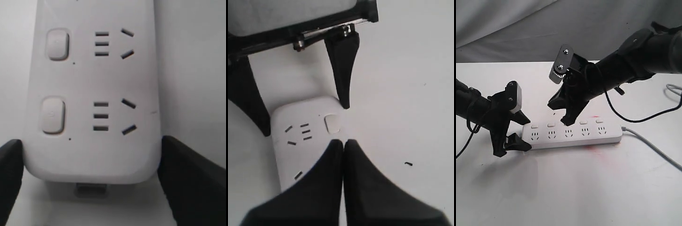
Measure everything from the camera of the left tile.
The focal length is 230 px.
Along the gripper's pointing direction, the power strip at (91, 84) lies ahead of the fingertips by 1.5 centimeters.
